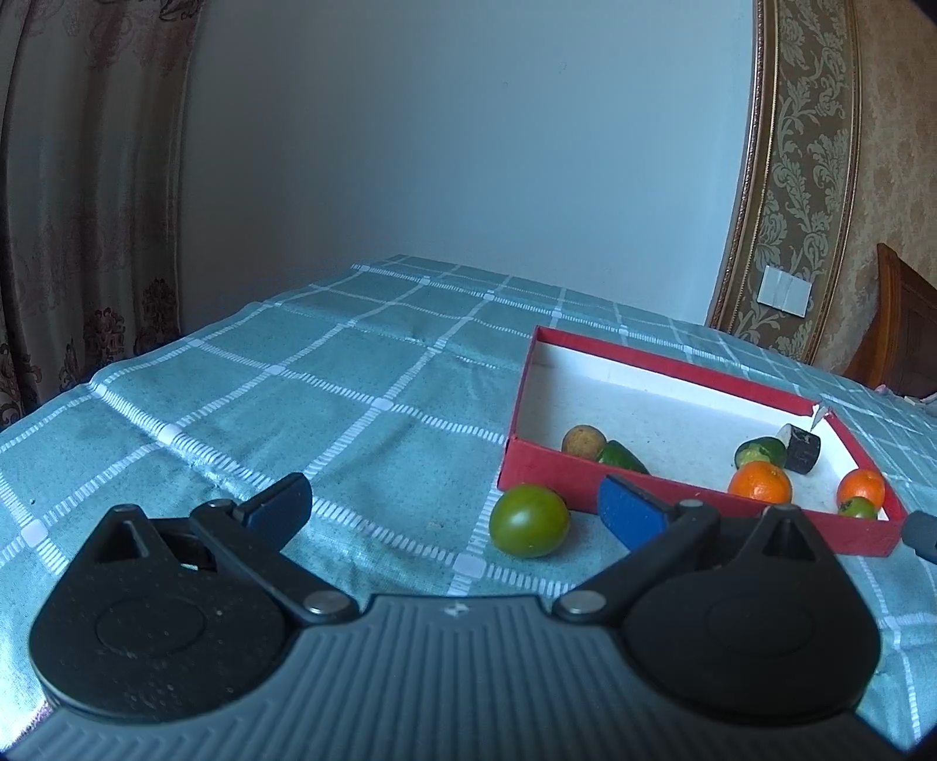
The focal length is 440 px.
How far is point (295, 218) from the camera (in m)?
0.853
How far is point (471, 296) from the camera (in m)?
0.554
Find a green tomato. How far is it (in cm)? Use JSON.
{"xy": [529, 520], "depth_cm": 17.2}
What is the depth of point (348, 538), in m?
0.176
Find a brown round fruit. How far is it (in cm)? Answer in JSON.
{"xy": [582, 441], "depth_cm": 23.4}
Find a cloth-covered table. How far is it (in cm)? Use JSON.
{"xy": [293, 380], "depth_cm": 29.5}
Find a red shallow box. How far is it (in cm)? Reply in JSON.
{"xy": [561, 471], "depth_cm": 20.3}
